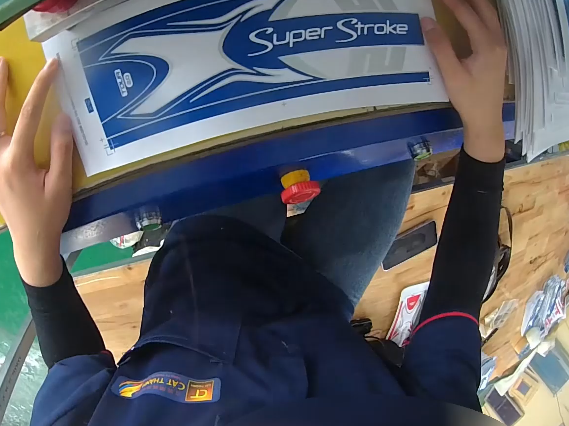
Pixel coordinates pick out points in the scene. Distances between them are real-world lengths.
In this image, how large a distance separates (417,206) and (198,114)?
1.857ft

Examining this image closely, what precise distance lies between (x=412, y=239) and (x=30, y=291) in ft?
2.278

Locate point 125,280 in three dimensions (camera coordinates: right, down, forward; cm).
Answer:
(-32.5, 13.8, 54.9)

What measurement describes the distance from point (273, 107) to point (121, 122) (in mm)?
112

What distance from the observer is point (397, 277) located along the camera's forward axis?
71.4cm

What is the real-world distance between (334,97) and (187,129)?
11.2 centimetres

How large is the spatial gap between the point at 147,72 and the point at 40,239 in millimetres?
155

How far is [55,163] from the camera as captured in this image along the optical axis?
17.0 cm

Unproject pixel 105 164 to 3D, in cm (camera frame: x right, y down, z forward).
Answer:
(-13.3, -3.9, 19.7)

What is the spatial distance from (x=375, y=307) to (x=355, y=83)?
0.666 metres

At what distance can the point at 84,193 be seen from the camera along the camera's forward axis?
21.4cm

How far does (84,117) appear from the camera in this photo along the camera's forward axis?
7.08 inches

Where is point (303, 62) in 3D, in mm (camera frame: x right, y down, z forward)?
(17, -109, 200)

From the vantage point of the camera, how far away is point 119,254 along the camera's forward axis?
1329 mm

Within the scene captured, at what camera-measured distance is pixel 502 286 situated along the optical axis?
35.16 inches

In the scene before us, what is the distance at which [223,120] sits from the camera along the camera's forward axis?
0.208 m

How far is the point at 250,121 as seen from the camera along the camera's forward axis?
0.698ft

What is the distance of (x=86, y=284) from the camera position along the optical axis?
0.528m
